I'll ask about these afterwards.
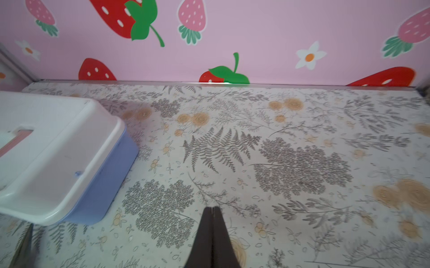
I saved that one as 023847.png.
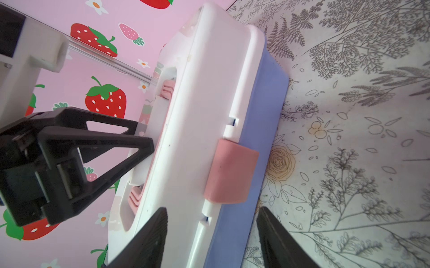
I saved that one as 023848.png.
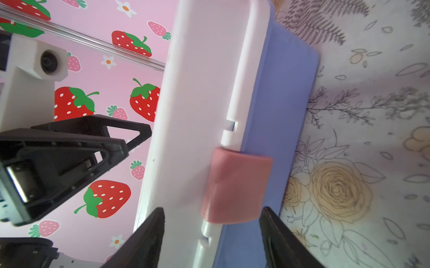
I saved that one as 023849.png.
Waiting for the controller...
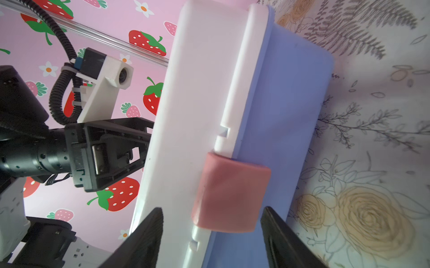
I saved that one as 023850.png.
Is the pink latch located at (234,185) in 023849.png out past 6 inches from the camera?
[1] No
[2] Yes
1
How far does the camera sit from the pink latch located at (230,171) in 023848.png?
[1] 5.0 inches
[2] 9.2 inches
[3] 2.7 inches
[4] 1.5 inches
1
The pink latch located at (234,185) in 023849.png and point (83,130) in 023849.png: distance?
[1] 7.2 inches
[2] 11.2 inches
1
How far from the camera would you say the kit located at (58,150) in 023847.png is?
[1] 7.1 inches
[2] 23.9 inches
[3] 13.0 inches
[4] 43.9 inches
1
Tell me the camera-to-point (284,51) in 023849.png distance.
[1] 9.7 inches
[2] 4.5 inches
2
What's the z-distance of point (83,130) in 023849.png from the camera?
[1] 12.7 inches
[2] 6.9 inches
2
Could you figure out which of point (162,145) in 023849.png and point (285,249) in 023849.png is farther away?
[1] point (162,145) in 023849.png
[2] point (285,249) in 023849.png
1
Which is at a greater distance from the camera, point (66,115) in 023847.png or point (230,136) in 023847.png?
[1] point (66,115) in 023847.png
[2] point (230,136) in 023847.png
2
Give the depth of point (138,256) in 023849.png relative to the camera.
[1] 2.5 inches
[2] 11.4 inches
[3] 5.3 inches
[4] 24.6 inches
1
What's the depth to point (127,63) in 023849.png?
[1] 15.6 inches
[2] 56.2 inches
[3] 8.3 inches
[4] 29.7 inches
4
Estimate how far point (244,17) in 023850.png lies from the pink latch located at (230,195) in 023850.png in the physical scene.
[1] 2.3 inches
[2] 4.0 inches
2
